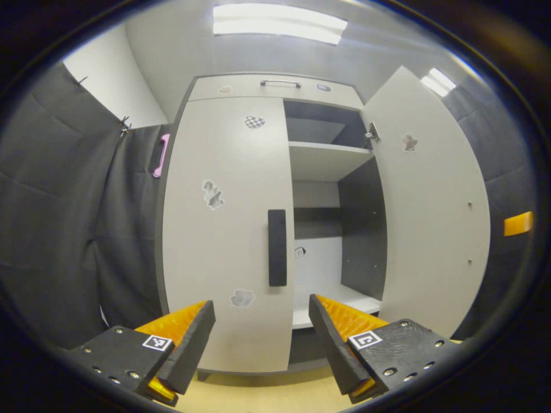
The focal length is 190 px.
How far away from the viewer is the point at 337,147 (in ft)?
1.437

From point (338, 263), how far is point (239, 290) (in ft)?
1.535

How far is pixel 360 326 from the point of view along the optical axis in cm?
8.3

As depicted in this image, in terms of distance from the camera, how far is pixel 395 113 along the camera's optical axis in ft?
0.990

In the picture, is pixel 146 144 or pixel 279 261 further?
pixel 146 144

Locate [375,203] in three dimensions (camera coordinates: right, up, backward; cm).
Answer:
(28.1, 0.9, -46.0)

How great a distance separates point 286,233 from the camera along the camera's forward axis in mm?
313

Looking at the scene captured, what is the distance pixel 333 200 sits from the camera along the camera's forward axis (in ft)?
2.277

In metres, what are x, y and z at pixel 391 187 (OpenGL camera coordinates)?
(0.280, 0.051, -0.379)

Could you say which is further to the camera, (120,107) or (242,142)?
(120,107)

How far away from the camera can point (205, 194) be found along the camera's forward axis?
0.344 m

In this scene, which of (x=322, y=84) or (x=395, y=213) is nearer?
(x=395, y=213)

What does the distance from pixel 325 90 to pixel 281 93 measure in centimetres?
14.9

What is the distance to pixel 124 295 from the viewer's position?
0.620 metres

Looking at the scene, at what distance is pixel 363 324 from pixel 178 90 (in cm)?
238.7

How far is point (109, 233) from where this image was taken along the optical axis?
661 mm

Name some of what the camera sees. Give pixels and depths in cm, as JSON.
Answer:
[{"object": "shoe cabinet", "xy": [272, 86], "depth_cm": 43.7}]

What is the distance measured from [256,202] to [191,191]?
0.437 feet
